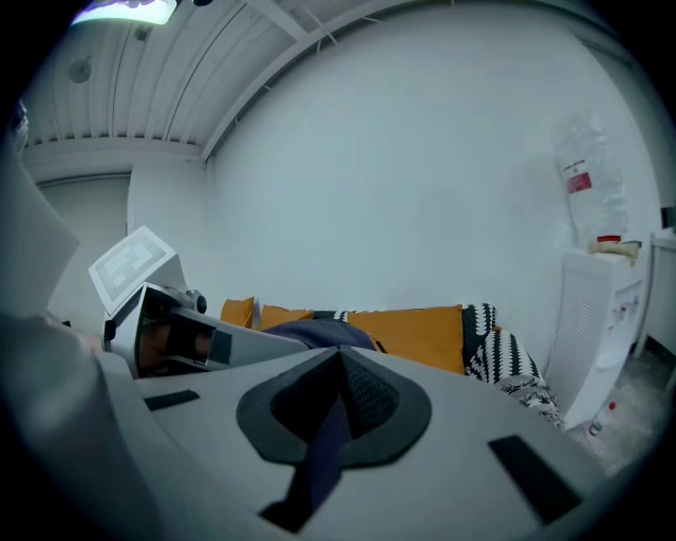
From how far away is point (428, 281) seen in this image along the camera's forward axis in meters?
0.70

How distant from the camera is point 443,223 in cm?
62.7

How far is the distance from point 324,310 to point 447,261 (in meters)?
0.77

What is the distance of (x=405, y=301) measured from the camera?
767 millimetres

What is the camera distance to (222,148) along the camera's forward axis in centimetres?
151.3

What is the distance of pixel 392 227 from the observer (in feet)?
2.45

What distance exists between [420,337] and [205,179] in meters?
2.89

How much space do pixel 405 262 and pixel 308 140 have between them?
3.271 feet

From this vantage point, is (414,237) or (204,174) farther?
(204,174)

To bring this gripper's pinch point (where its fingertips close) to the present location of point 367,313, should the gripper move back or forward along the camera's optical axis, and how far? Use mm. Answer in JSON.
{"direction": "forward", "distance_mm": 659}

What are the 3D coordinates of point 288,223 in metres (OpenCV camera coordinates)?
(-0.361, -0.318, 1.073)

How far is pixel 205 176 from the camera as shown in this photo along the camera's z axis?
1659 mm

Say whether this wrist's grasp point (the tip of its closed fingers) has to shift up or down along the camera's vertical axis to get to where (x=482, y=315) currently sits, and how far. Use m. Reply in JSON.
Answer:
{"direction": "down", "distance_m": 0.147}

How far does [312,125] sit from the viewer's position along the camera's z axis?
33.81 inches

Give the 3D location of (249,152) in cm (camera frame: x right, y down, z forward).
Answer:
(-86.9, -111.7, 121.7)

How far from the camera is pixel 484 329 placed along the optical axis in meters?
0.51

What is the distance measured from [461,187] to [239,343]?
859mm

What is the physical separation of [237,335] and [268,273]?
50.86 inches

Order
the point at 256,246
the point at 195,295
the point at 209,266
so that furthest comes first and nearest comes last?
the point at 209,266, the point at 256,246, the point at 195,295

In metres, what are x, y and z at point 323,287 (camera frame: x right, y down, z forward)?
(-0.104, 0.124, 1.007)

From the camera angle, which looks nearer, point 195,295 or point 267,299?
point 195,295

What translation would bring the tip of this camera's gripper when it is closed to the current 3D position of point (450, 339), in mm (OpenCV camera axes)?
(424, 216, 398)

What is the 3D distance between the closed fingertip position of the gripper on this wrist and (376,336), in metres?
0.62

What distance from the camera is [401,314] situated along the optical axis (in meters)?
0.66

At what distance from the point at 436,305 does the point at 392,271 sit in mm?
277

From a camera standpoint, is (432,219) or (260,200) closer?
(432,219)

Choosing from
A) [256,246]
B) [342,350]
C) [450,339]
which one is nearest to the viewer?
[342,350]
